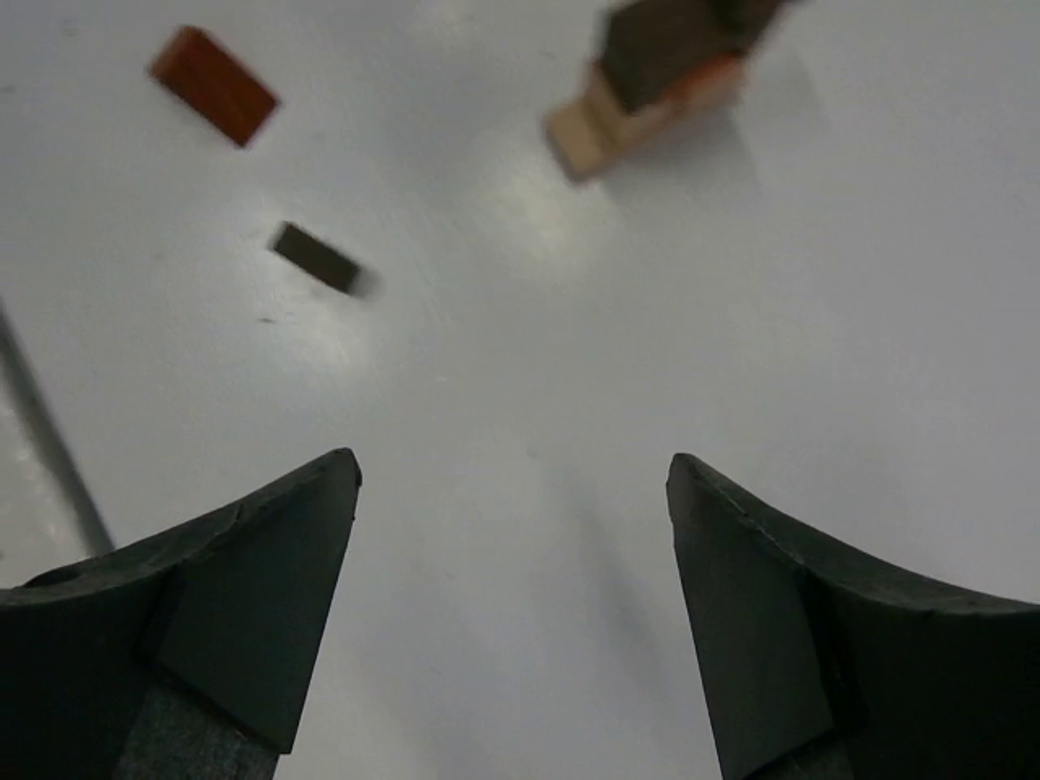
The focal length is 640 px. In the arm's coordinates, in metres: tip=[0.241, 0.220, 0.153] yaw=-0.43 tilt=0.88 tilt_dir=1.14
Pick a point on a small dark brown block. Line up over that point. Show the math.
Small dark brown block: pixel (312, 255)
Spot straight below the gripper: (526, 429)
Error right in the picture ≈ -0.095 m
Error up in the picture ≈ 0.078 m
Picture right, in the arm's axes = (cos(yaw), sin(yaw)) = (cos(-0.43), sin(-0.43)) = (0.909, -0.417)
Picture up, in the arm's axes = (-sin(yaw), cos(yaw)) = (0.417, 0.909)
Move = error right * picture right + error up * picture up = -0.095 * (0.909, -0.417) + 0.078 * (0.417, 0.909) = (-0.054, 0.111) m
Goal = tip + move = (0.241, 0.220) + (-0.054, 0.111) = (0.187, 0.331) m
Distance to move = sqrt((-0.054)^2 + 0.111^2) = 0.123 m
Lined up to begin with (within 0.02 m)? 0.123 >= 0.02, so no
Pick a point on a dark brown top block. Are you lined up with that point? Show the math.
Dark brown top block: pixel (192, 65)
Spot straight below the gripper: (526, 429)
Error right in the picture ≈ -0.154 m
Error up in the picture ≈ 0.167 m
Picture right, in the arm's axes = (cos(yaw), sin(yaw)) = (cos(-0.43), sin(-0.43)) = (0.909, -0.417)
Picture up, in the arm's axes = (-sin(yaw), cos(yaw)) = (0.417, 0.909)
Move = error right * picture right + error up * picture up = -0.154 * (0.909, -0.417) + 0.167 * (0.417, 0.909) = (-0.070, 0.216) m
Goal = tip + move = (0.241, 0.220) + (-0.070, 0.216) = (0.171, 0.436) m
Distance to move = sqrt((-0.070)^2 + 0.216^2) = 0.227 m
Lined up (within 0.02 m)? 0.227 >= 0.02, so no
